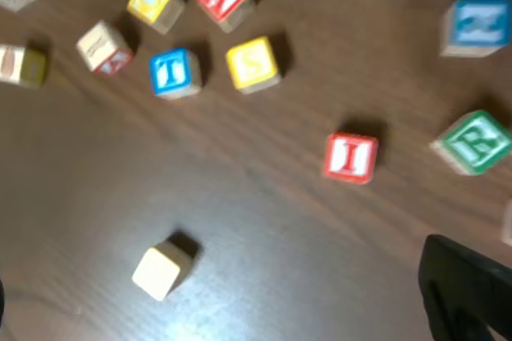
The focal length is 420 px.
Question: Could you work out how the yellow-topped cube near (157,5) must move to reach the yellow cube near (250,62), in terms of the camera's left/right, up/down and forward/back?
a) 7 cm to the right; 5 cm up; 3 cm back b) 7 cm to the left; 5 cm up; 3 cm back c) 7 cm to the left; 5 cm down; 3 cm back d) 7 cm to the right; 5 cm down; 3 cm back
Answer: d

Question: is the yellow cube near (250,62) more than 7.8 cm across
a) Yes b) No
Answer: b

